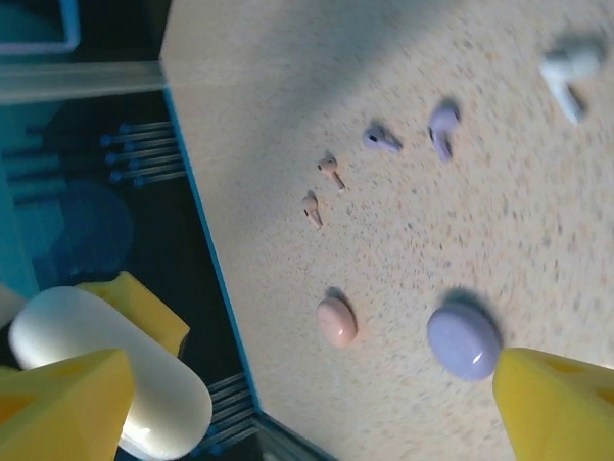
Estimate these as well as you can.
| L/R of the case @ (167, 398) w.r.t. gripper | left |
